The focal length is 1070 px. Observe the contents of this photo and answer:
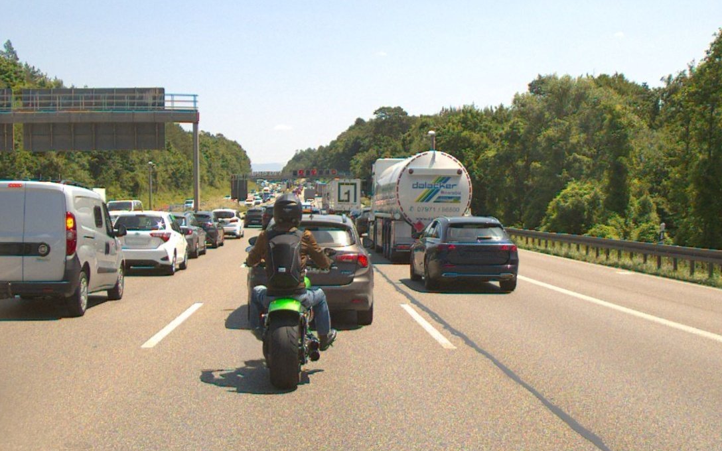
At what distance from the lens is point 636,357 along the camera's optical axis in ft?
38.8

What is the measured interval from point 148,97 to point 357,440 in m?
67.4

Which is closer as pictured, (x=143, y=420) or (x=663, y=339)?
(x=143, y=420)

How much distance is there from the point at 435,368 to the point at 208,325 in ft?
15.4

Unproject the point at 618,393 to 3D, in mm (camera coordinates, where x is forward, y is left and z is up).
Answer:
(9363, -2237, -1389)

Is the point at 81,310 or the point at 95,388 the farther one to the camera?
the point at 81,310

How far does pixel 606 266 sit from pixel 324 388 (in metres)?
24.1

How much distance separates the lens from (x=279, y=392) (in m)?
9.12

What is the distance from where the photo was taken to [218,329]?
14.0 metres

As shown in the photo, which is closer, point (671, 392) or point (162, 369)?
point (671, 392)

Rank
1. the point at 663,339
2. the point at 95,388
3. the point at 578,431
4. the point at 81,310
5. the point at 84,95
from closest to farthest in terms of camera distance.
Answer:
the point at 578,431, the point at 95,388, the point at 663,339, the point at 81,310, the point at 84,95

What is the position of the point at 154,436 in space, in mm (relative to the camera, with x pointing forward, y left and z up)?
(7292, 1403, -1371)

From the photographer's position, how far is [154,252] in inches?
996

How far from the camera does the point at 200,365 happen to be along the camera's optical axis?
10.7 m

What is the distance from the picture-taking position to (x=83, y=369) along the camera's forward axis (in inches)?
408

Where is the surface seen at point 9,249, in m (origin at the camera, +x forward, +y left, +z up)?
(14.82, 4.89, -0.32)

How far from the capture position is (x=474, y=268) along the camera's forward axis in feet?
69.6

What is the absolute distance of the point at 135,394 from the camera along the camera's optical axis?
29.3ft

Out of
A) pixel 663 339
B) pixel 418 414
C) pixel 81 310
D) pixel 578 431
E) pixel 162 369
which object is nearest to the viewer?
pixel 578 431

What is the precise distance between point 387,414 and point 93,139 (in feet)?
219

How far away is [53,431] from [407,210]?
85.6ft

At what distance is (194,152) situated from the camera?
2805 inches

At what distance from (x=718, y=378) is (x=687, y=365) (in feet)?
2.78
